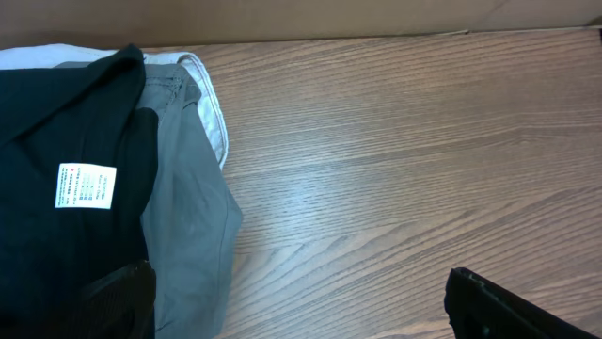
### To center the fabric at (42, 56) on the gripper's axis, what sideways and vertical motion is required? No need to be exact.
Left: 23 cm; up: 4 cm

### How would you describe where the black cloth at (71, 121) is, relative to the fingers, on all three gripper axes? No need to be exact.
Left: 15 cm; up: 1 cm; forward: 12 cm

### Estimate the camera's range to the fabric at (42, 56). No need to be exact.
Approx. 27 cm

